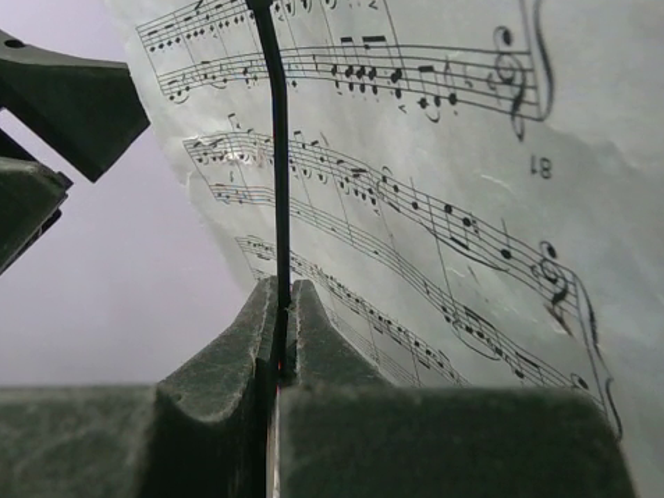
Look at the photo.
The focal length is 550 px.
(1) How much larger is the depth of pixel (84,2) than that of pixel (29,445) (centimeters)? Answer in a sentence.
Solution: That's about 54.9 centimetres.
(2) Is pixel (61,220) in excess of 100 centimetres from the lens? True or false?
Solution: False.
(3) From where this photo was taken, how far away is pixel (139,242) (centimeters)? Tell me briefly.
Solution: 74.3 centimetres from the camera.
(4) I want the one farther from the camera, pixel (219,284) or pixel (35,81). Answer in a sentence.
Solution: It would be pixel (219,284).
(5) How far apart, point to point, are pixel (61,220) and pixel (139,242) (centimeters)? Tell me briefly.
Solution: Just about 10.4 centimetres.
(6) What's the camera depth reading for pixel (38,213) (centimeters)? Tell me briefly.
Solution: 15.7 centimetres or so.
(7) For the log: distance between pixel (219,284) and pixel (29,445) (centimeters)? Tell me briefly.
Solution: About 80.7 centimetres.
